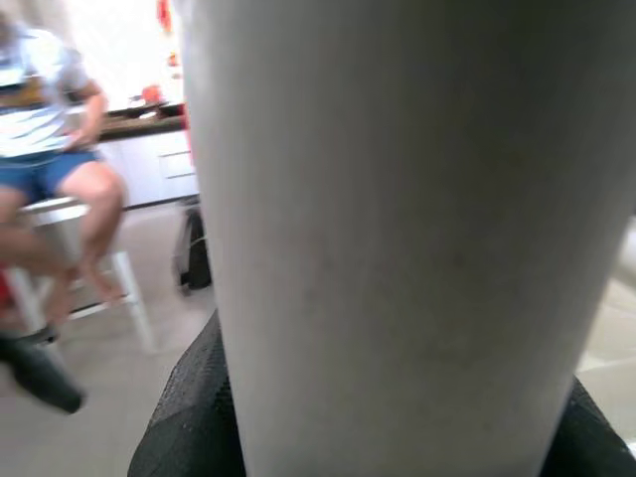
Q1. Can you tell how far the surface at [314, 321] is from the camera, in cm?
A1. 5.4 centimeters, roughly.

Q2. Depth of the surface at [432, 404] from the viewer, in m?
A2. Looks like 0.057 meters.

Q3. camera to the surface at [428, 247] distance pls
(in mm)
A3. 48 millimeters.

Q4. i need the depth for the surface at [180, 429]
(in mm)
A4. I'd say 58 millimeters.

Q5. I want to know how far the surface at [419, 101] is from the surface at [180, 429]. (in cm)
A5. Estimated: 5.4 centimeters.

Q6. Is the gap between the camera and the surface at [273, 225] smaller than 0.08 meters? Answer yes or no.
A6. Yes

